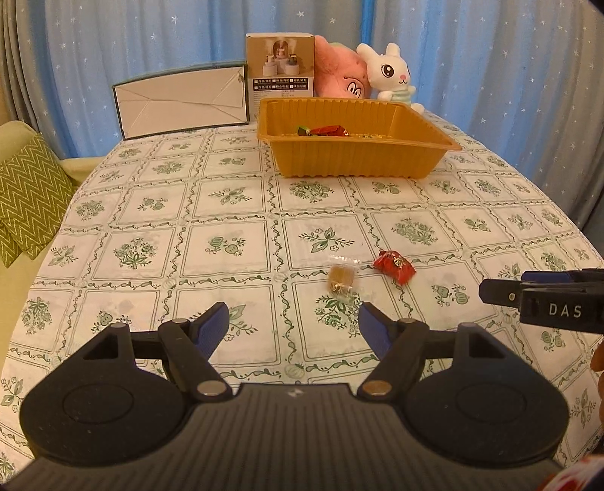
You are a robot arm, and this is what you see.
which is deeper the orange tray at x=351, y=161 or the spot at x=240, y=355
the orange tray at x=351, y=161
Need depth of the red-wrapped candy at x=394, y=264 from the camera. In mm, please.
238 mm
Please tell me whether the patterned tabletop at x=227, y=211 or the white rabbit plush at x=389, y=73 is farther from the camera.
the white rabbit plush
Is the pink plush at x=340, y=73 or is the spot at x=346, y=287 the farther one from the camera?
the pink plush at x=340, y=73
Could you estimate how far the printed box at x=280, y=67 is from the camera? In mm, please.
480 mm
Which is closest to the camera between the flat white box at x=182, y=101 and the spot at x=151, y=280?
the spot at x=151, y=280
